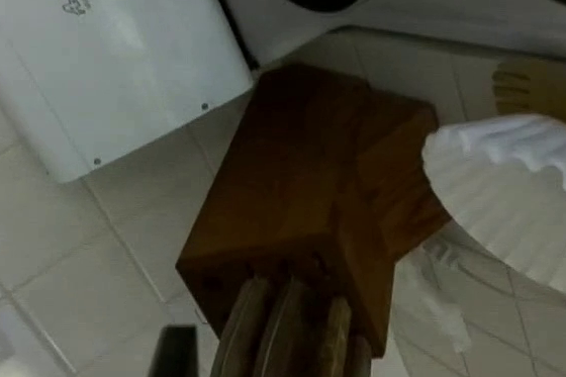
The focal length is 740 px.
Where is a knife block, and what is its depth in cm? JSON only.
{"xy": [320, 207], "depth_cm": 49.0}
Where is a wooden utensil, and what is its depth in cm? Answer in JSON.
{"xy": [545, 89], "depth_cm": 42.4}
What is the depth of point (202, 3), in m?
0.53
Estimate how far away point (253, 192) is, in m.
0.54
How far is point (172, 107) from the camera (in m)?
0.56
